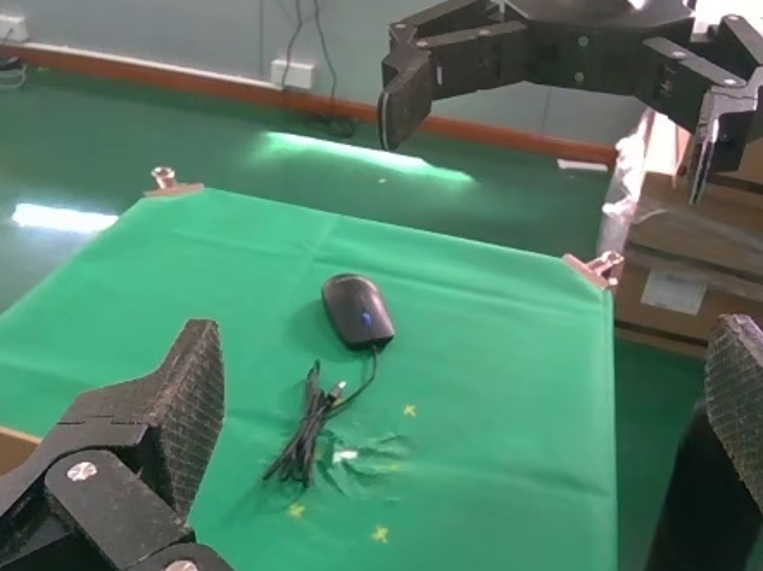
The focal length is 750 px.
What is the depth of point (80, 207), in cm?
237.5
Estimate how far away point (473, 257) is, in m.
0.898
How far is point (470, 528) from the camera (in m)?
0.575
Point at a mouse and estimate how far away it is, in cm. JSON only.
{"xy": [356, 307], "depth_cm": 75.3}
